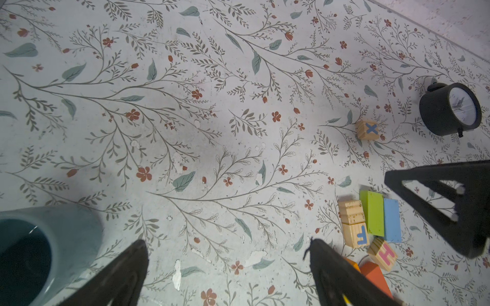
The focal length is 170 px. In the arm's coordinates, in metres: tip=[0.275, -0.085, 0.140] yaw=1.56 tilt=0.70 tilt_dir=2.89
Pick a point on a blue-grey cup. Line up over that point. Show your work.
Blue-grey cup: at (50, 237)
Spot straight below the gripper: (208, 215)
Error right in the picture ≈ -0.127 m
Error up in the picture ≈ -0.002 m
Picture right, in the arm's axes = (cos(yaw), sin(yaw)) = (cos(1.56), sin(1.56)) = (0.011, 1.000)
Picture up, in the arm's axes = (-sin(yaw), cos(yaw)) = (-1.000, 0.011)
Move = error right × picture right + error up × picture up = -0.127 × (0.011, 1.000) + (-0.002) × (-1.000, 0.011) = (0.001, -0.127) m
Target = tip + move = (0.275, -0.085) + (0.001, -0.127) = (0.276, -0.212) m
Distance to move = √(0.001² + (-0.127)²) = 0.127 m
Already lined up (within 0.02 m)? 0.127 ≥ 0.02, so no
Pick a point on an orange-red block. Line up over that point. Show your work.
Orange-red block: at (370, 269)
Spot straight below the gripper: (208, 215)
Error right in the picture ≈ 0.237 m
Error up in the picture ≈ -0.076 m
Picture right, in the arm's axes = (cos(yaw), sin(yaw)) = (cos(1.56), sin(1.56)) = (0.011, 1.000)
Picture up, in the arm's axes = (-sin(yaw), cos(yaw)) = (-1.000, 0.011)
Move = error right × picture right + error up × picture up = 0.237 × (0.011, 1.000) + (-0.076) × (-1.000, 0.011) = (0.079, 0.236) m
Target = tip + move = (0.275, -0.085) + (0.079, 0.236) = (0.354, 0.151) m
Distance to move = √(0.079² + 0.236²) = 0.249 m
Already lined up (within 0.02 m)? 0.249 ≥ 0.02, so no
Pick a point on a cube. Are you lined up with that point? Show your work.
Cube: at (371, 199)
Spot straight below the gripper: (208, 215)
Error right in the picture ≈ 0.254 m
Error up in the picture ≈ 0.016 m
Picture right, in the arm's axes = (cos(yaw), sin(yaw)) = (cos(1.56), sin(1.56)) = (0.011, 1.000)
Picture up, in the arm's axes = (-sin(yaw), cos(yaw)) = (-1.000, 0.011)
Move = error right × picture right + error up × picture up = 0.254 × (0.011, 1.000) + 0.016 × (-1.000, 0.011) = (-0.013, 0.254) m
Target = tip + move = (0.275, -0.085) + (-0.013, 0.254) = (0.262, 0.169) m
Distance to move = √((-0.013)² + 0.254²) = 0.254 m
Lined up (within 0.02 m)? 0.254 ≥ 0.02, so no
